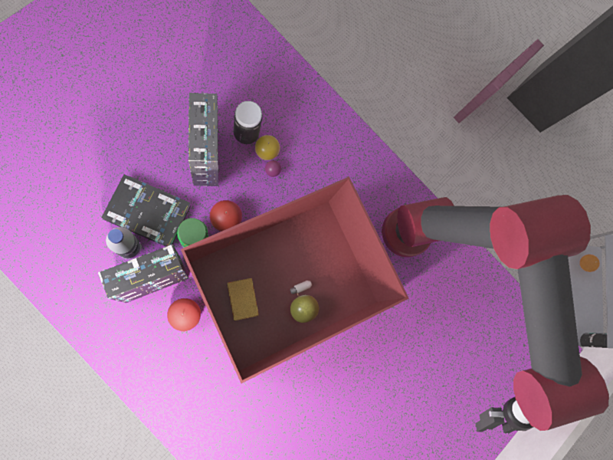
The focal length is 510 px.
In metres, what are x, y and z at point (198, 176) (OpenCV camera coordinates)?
(-0.260, -0.128, 1.227)

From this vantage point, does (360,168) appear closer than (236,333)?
No

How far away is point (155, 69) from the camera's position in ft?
4.420

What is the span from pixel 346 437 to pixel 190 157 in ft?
2.514

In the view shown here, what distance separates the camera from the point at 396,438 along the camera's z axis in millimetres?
1276

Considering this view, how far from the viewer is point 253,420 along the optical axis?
122.9 centimetres

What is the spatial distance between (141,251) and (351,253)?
52.9cm

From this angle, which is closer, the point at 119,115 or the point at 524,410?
the point at 524,410

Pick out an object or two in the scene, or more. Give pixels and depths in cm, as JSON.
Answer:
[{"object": "sponge", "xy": [242, 299], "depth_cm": 123.7}, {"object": "plug", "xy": [301, 287], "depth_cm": 128.2}, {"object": "jar", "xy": [247, 122], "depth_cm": 122.5}, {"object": "bottle", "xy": [123, 243], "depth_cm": 111.6}]

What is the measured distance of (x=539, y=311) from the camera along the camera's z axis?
0.829 m

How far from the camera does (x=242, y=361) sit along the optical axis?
1.246 metres

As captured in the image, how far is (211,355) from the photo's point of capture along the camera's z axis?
4.069 feet

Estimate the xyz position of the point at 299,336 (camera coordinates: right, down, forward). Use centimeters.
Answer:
(-1.6, 26.7, 127.9)

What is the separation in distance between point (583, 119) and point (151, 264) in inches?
87.12

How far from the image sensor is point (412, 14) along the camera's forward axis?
7.807ft

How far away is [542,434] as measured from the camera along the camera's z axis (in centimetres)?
124.5

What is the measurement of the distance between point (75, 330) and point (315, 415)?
606 millimetres
